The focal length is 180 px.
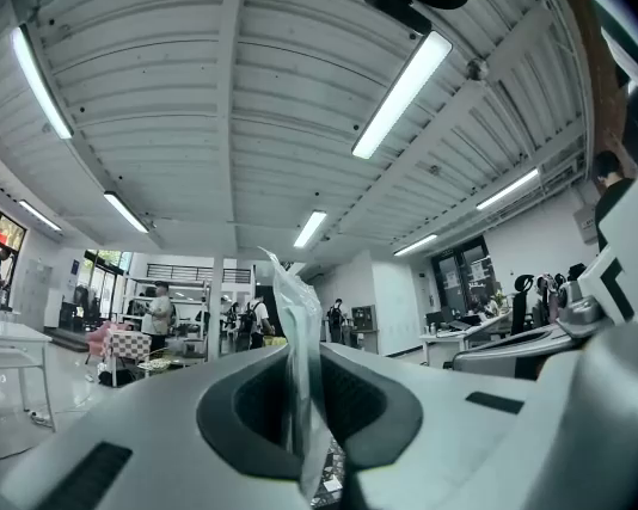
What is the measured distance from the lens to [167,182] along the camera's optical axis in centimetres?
192.2

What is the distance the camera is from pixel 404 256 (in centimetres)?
501.1

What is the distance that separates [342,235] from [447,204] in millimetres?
2249

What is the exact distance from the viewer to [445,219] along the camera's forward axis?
3425 mm

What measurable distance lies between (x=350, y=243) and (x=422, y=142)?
9.280 ft

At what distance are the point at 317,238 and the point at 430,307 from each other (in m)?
3.93

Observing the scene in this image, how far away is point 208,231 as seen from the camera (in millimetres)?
3316

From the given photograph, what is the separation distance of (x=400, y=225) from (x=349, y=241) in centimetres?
122.8

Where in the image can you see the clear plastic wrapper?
(299,301)

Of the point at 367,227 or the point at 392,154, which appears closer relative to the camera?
the point at 392,154

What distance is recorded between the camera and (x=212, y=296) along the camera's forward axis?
365.9 centimetres

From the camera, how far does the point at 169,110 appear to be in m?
1.09

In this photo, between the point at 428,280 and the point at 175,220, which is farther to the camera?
the point at 428,280

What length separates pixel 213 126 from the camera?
4.614ft

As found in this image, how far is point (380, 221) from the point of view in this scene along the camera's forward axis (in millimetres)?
3589

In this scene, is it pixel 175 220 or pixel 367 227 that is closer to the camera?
pixel 175 220

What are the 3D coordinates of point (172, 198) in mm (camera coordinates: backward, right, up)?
(-2252, -2304, 912)

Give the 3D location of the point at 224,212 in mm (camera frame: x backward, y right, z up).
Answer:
(-2818, -1641, 759)
